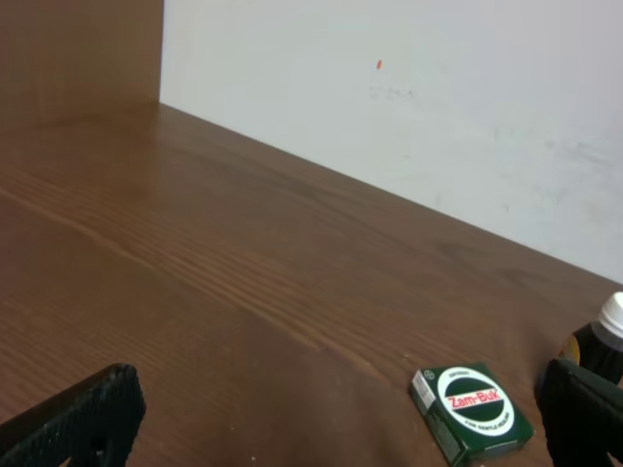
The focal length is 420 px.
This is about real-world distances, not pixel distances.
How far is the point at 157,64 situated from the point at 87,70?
0.437 ft

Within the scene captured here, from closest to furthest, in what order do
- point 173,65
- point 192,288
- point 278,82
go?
1. point 192,288
2. point 278,82
3. point 173,65

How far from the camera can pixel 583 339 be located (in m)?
0.297

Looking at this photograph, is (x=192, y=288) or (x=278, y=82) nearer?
(x=192, y=288)

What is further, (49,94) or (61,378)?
(49,94)

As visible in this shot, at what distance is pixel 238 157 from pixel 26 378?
41.2 cm

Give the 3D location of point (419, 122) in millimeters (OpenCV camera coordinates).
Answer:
(149, -152, 572)

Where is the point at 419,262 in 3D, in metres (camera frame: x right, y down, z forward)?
(0.125, 0.034, 0.481)

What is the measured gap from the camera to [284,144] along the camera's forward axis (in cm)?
67.2

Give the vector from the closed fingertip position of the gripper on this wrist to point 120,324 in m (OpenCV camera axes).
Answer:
(-0.144, 0.033, 0.220)

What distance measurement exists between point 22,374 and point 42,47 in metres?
0.435

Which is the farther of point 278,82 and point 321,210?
point 278,82

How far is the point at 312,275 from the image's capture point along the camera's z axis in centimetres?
41.5

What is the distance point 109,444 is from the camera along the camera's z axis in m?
0.085

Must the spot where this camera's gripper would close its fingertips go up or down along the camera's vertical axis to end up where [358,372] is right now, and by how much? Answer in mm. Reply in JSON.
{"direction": "down", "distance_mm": 74}

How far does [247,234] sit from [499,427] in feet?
0.966

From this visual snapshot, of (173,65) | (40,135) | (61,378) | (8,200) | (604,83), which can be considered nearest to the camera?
(61,378)

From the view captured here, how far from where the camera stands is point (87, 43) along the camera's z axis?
0.578 m

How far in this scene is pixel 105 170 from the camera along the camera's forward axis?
0.502 meters

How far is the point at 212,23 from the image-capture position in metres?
0.640

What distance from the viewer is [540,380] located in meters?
0.355

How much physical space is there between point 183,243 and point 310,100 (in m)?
0.318

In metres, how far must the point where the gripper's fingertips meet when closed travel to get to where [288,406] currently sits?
0.209

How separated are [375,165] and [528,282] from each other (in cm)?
26.4

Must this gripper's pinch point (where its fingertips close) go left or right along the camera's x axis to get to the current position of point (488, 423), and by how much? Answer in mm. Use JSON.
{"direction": "right", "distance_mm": 115}

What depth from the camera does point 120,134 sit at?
599 mm

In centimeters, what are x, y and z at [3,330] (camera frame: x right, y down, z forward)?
(-20.7, 6.5, 29.1)
